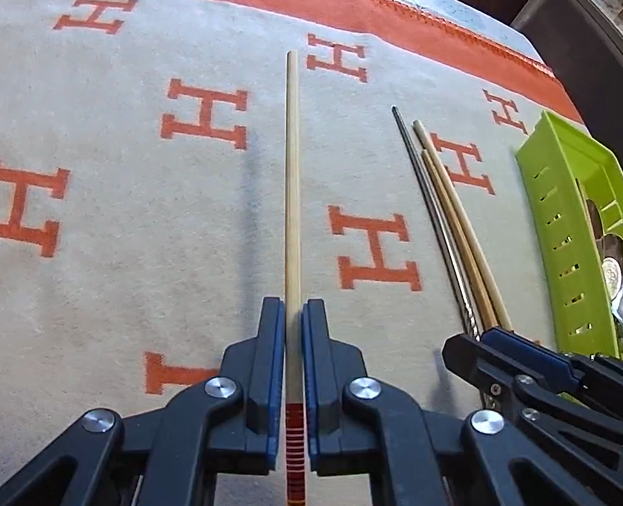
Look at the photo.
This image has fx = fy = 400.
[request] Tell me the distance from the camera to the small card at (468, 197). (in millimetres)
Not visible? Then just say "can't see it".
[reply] can't see it
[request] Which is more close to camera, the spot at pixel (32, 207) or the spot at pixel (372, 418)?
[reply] Pretty sure it's the spot at pixel (372, 418).
